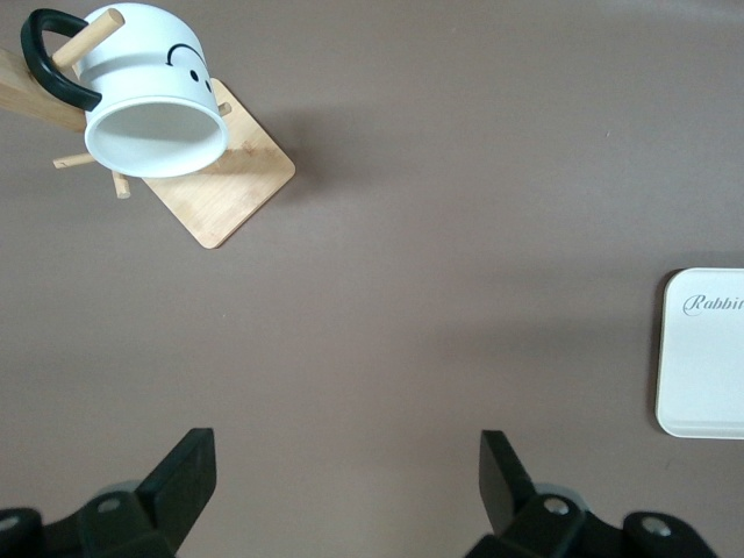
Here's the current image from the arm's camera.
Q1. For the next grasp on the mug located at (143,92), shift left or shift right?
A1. left

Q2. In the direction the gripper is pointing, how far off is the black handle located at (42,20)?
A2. about 13.7 centimetres

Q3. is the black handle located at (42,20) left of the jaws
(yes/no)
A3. yes

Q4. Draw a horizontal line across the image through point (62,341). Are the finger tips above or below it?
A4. below

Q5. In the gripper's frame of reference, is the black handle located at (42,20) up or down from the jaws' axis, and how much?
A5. 21.7 centimetres up

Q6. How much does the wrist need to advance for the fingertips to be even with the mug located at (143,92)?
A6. about 13.8 centimetres

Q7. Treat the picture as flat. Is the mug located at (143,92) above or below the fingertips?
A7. above

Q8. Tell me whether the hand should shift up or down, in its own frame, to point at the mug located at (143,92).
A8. up

